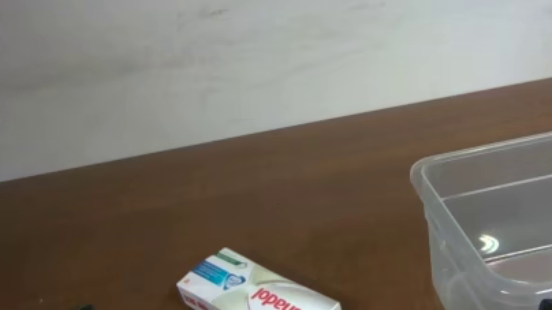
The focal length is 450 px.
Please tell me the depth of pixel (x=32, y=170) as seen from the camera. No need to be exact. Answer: about 64 cm
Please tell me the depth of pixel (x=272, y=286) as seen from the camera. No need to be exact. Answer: about 31 cm
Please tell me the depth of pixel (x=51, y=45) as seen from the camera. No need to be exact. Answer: about 57 cm
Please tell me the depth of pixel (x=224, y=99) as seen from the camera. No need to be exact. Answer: about 61 cm
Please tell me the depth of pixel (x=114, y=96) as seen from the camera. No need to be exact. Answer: about 60 cm
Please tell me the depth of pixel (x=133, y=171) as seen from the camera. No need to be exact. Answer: about 60 cm
